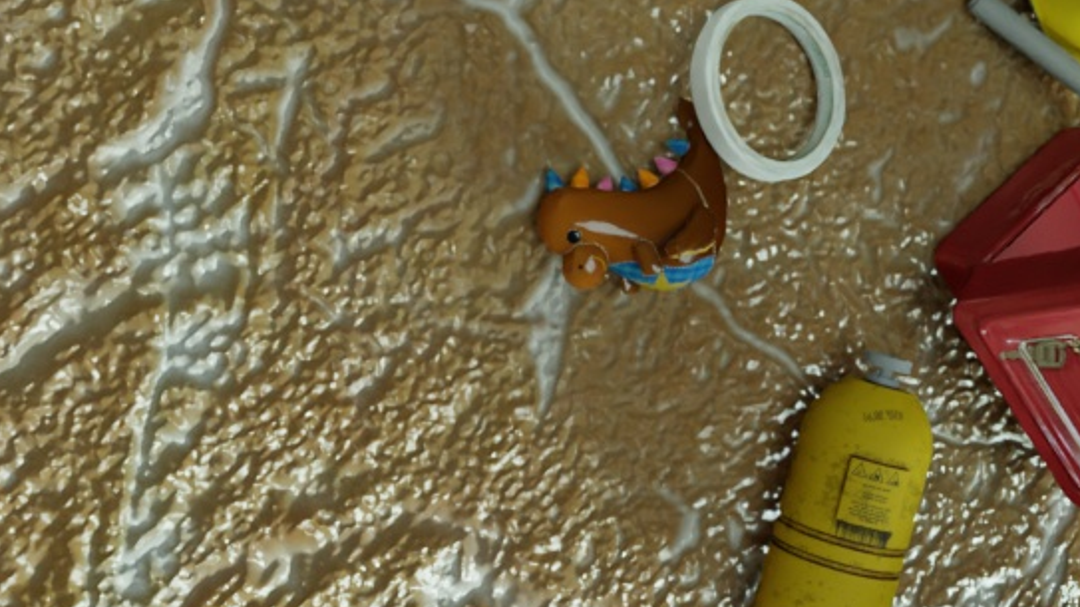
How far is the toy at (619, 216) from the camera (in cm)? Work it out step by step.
Endpoints: (545, 245), (718, 155)
Real span: about 9.4 cm
Apparent span = sqrt((718 - 545)^2 + (245 - 155)^2) = 195 px
Focal length: about 1830 px
Distance from the camera = focal length * real span / apparent span = 1830 * 9.4 / 195 = 88.2 cm
